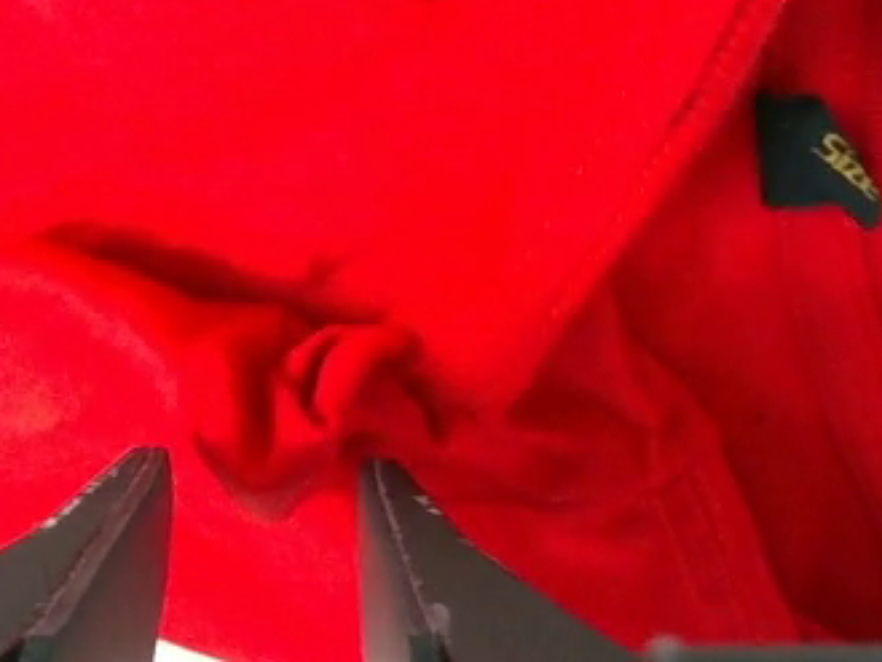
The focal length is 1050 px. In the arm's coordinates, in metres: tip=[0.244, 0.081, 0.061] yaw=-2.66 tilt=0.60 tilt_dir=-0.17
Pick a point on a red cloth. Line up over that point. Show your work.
Red cloth: pixel (247, 92)
Spot straight below the gripper: (310, 428)
Offset right in the picture: about -0.018 m
Offset up in the picture: about 0.045 m
Picture right, in the arm's axes = (cos(yaw), sin(yaw)) = (cos(-2.66), sin(-2.66)) = (-0.886, -0.463)
Picture up, in the arm's axes = (-sin(yaw), cos(yaw)) = (0.463, -0.886)
Move = offset right * picture right + offset up * picture up = -0.018 * (-0.886, -0.463) + 0.045 * (0.463, -0.886) = (0.037, -0.032) m
Goal = tip + move = (0.244, 0.081) + (0.037, -0.032) = (0.281, 0.049) m
Length of the move = sqrt(0.037^2 + (-0.032)^2) = 0.049 m
Lined up already (within 0.02 m)? 0.049 >= 0.02, so no
